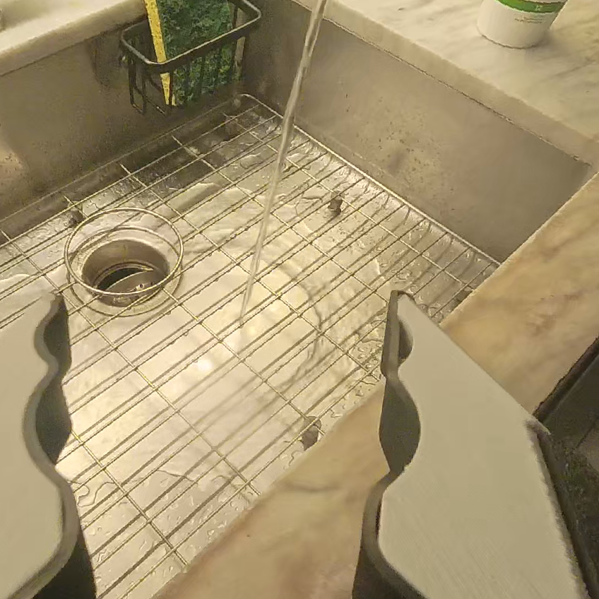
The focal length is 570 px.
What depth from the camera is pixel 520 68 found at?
1.833 feet

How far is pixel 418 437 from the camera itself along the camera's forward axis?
0.095m

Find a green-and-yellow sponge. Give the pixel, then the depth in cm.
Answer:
[185, 10], 58.1 cm

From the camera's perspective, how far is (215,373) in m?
0.516

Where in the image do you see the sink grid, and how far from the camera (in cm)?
[148, 398], 49.0 cm

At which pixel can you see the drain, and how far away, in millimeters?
(123, 259), 598 millimeters

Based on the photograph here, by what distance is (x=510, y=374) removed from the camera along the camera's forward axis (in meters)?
0.349

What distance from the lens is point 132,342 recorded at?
1.721ft

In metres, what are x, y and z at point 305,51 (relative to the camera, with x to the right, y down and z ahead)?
(-0.001, -0.177, 0.440)

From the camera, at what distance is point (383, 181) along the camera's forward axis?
0.683 meters

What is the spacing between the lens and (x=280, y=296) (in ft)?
1.909

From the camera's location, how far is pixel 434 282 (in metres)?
0.619
